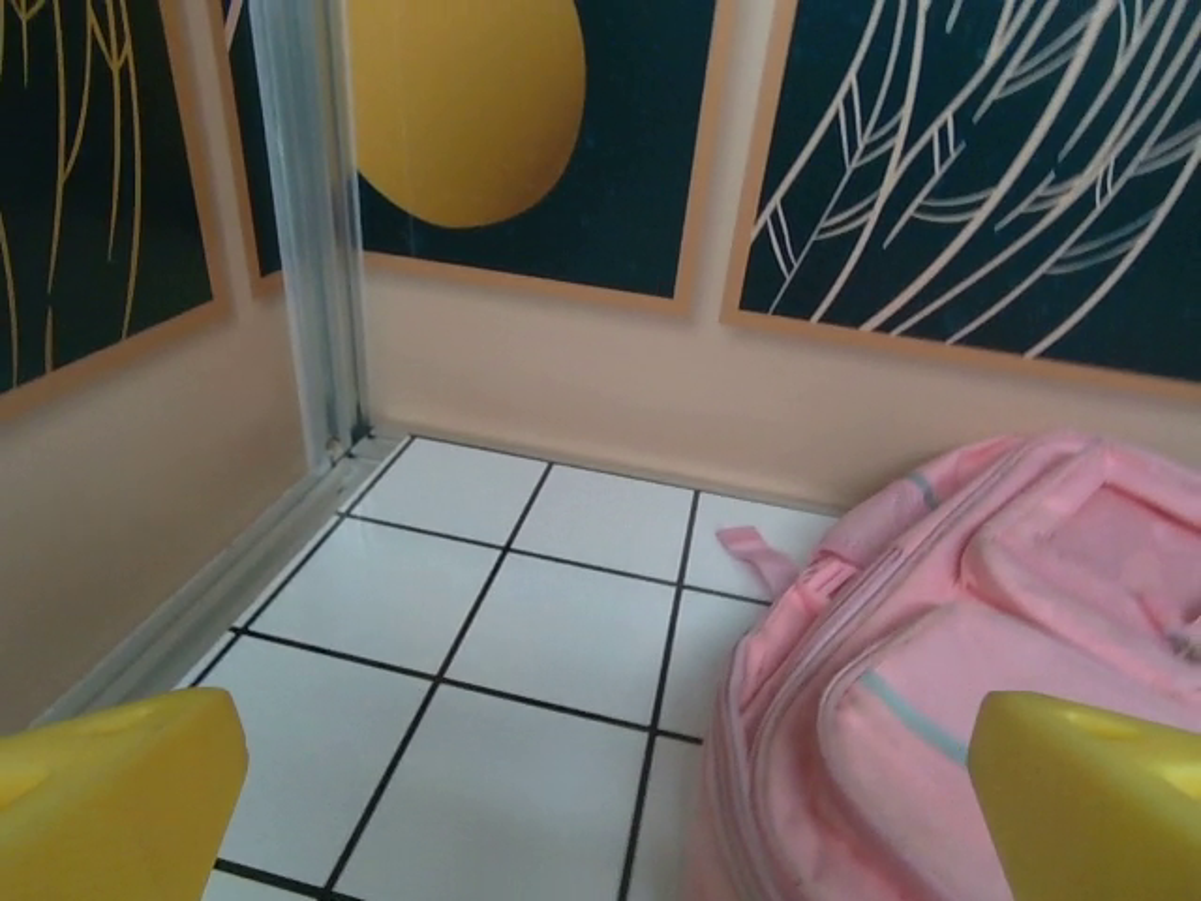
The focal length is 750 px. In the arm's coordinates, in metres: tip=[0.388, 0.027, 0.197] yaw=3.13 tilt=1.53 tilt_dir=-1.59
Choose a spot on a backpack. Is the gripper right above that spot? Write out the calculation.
Backpack: at (939, 657)
Going straight down, the gripper lands: below the image
Gap right in the image ≈ 0.150 m
Gap up in the image ≈ 0.157 m
Image right, in the arm's axes = (cos(yaw), sin(yaw)) = (cos(3.13), sin(3.13)) = (-1.000, 0.012)
Image up, in the arm's axes = (-sin(yaw), cos(yaw)) = (-0.012, -1.000)
Move = gap right · image right + gap up · image up = 0.150 · (-1.000, 0.012) + 0.157 · (-0.012, -1.000) = (-0.152, -0.155) m
Target = tip + move = (0.388, 0.027) + (-0.152, -0.155) = (0.236, -0.128) m
Distance to move = √((-0.152)² + (-0.155)²) = 0.217 m
Lined up (within 0.02 m)? 0.217 ≥ 0.02, so no
